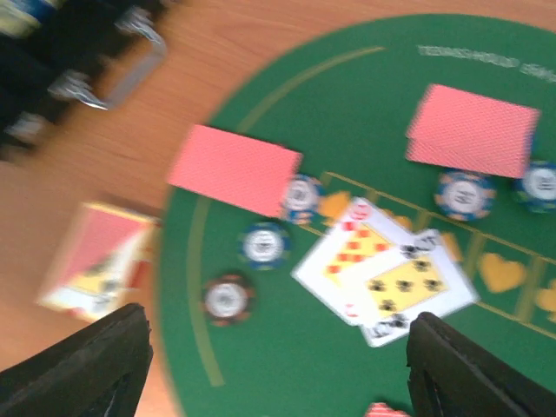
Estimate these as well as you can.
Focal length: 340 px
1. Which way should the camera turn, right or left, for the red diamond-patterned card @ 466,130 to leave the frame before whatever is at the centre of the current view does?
left
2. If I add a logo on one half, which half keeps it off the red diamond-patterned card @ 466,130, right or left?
left
